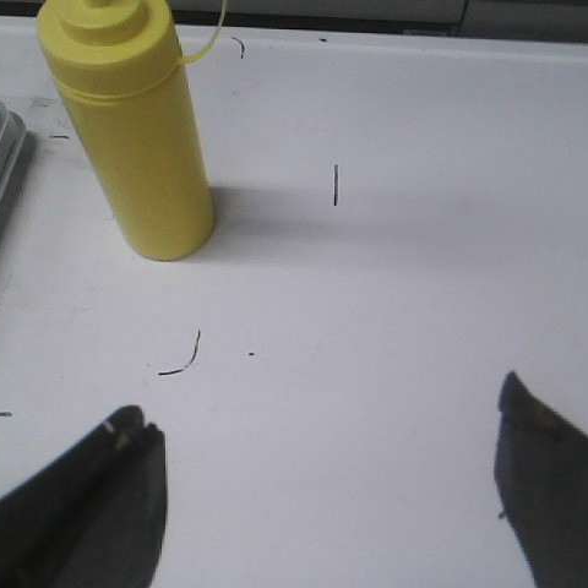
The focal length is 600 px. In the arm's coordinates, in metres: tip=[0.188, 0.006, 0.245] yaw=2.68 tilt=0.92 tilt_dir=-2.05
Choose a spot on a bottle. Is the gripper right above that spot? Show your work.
Bottle: at (113, 52)
Where the gripper would land: (325, 582)
Gap right in the image ≈ -0.090 m
Gap up in the image ≈ 0.192 m
Image right, in the arm's axes = (cos(yaw), sin(yaw)) = (cos(2.68), sin(2.68)) = (-0.895, 0.445)
Image up, in the arm's axes = (-sin(yaw), cos(yaw)) = (-0.445, -0.895)
Move = gap right × image right + gap up × image up = -0.090 × (-0.895, 0.445) + 0.192 × (-0.445, -0.895) = (-0.005, -0.212) m
Target = tip + move = (0.188, 0.006) + (-0.005, -0.212) = (0.183, -0.206) m
Length of the move = √((-0.005)² + (-0.212)²) = 0.212 m
Lined up (within 0.02 m)? 0.212 ≥ 0.02, so no
